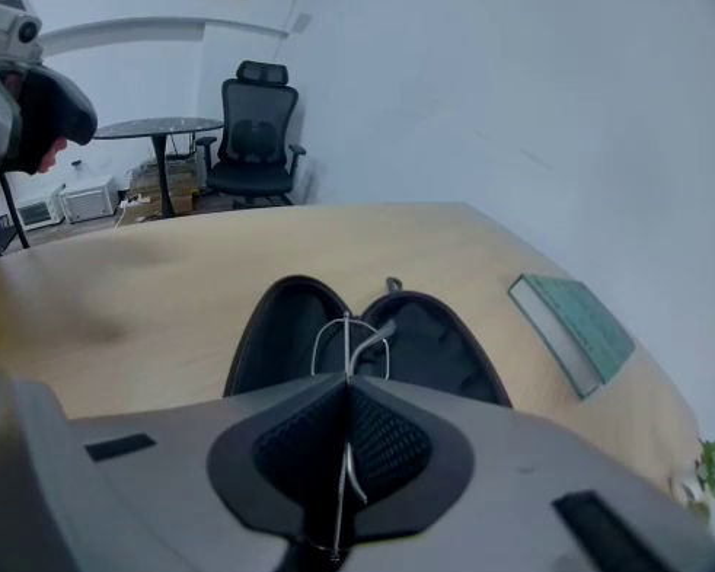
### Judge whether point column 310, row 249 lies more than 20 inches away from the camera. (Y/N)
N

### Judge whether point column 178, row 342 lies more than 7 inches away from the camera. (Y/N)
N

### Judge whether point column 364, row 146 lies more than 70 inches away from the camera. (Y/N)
N

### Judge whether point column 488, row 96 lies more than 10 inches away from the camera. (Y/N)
Y

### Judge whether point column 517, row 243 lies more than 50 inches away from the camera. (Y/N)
N

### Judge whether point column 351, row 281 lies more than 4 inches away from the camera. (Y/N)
Y

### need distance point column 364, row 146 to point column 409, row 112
I get 12.3 inches.

